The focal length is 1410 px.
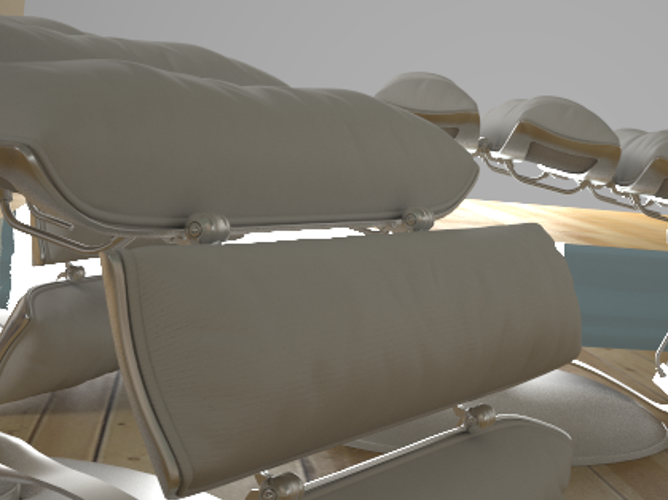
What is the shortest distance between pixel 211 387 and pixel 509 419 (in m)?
0.49

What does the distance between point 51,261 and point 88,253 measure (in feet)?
2.67

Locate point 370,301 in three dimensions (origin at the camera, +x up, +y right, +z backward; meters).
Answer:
(-0.03, 0.02, -0.83)

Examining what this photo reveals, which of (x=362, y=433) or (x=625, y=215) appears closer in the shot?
(x=362, y=433)

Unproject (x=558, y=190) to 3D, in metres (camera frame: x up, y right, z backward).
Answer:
(0.07, 0.27, -1.67)

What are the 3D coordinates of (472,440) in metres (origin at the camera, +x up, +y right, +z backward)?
(-0.14, 0.11, -1.08)

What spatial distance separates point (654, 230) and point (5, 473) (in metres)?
5.44

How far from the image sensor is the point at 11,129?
2.48ft

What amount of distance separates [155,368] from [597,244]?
4.51 m

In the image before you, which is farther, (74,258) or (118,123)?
(74,258)

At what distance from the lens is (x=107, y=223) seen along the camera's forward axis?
2.63 ft

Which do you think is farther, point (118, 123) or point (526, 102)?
point (526, 102)

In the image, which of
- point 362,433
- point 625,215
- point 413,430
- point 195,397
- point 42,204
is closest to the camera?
point 195,397

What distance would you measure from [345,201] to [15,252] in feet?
8.01

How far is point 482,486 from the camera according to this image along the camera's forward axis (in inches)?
40.4

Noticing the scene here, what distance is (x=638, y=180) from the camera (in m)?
1.60

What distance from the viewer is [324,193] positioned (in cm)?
100

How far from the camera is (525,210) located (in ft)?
22.8

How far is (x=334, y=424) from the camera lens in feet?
2.65

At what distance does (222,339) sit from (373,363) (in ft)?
0.40

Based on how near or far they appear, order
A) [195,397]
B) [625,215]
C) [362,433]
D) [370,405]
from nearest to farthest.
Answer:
[195,397]
[370,405]
[362,433]
[625,215]

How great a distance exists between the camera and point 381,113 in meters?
1.10

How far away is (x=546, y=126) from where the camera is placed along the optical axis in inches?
61.7
